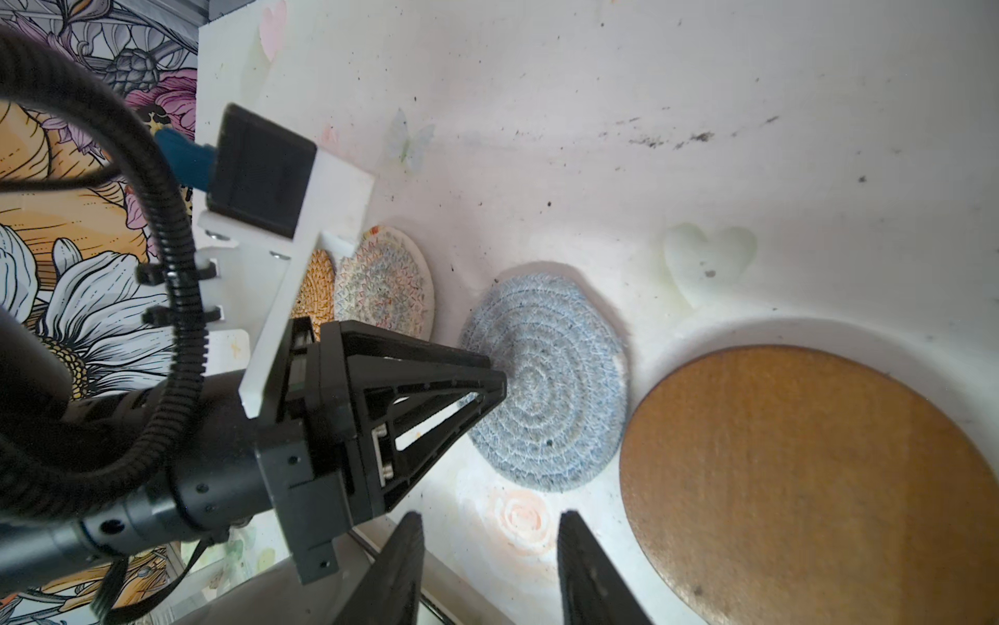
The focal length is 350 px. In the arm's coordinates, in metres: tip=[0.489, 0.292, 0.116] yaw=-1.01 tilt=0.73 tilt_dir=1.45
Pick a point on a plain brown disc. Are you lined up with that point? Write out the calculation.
Plain brown disc: pixel (809, 493)
Spot straight below the gripper: (588, 440)
Error right in the picture ≈ 0.078 m
Error up in the picture ≈ -0.004 m
Picture right, in the arm's axes = (cos(yaw), sin(yaw)) = (cos(-1.01), sin(-1.01)) = (0.532, -0.847)
Picture up, in the arm's axes = (-sin(yaw), cos(yaw)) = (0.847, 0.532)
Move = error right × picture right + error up × picture up = 0.078 × (0.532, -0.847) + (-0.004) × (0.847, 0.532) = (0.038, -0.068) m
Target = tip + move = (0.489, 0.292) + (0.038, -0.068) = (0.527, 0.224) m
Distance to move = √(0.038² + (-0.068)²) = 0.078 m
Lined up (within 0.02 m)? 0.078 ≥ 0.02, so no
